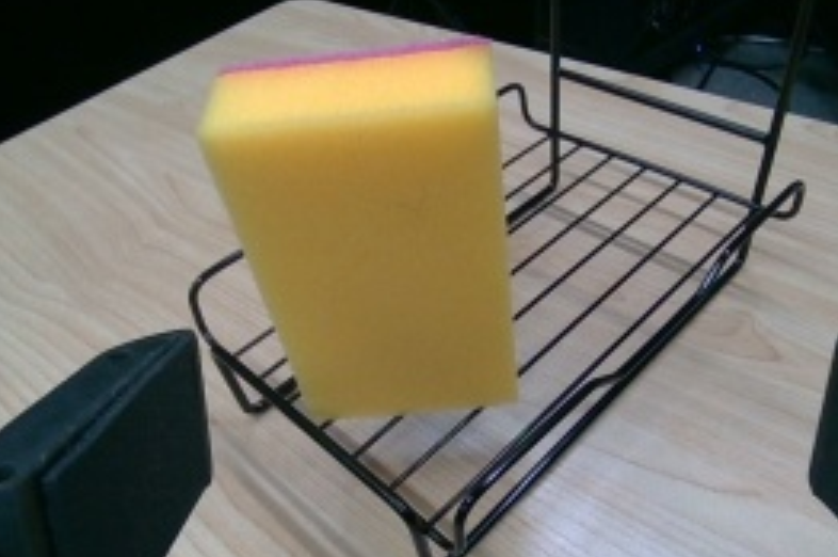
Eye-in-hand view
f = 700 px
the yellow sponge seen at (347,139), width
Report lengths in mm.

To fit around the yellow sponge seen at (347,139), the fingers should spread 67 mm.

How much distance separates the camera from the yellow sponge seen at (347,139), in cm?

The distance between the lens and the yellow sponge seen at (347,139) is 15.8 cm.

